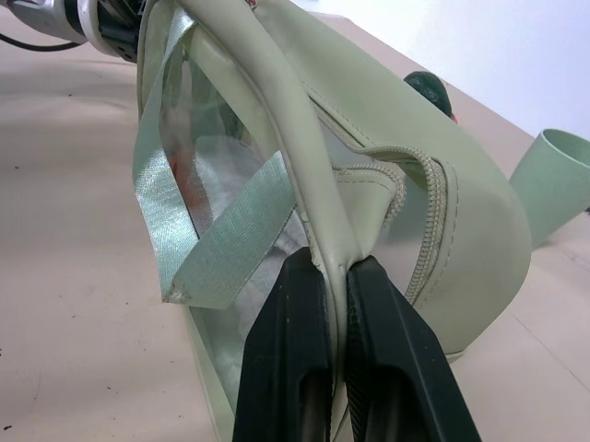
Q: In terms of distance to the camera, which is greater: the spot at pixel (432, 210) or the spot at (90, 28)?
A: The spot at (90, 28) is the more distant one.
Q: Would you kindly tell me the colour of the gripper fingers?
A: The gripper fingers are black.
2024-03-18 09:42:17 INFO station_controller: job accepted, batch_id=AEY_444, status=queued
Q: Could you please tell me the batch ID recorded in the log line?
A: AEY_444
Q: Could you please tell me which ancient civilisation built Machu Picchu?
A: The Inca civilisation
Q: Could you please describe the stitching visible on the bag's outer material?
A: A line of small, evenly spaced stitches runs alongside the zipper.
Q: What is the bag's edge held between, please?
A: The two gripper fingers
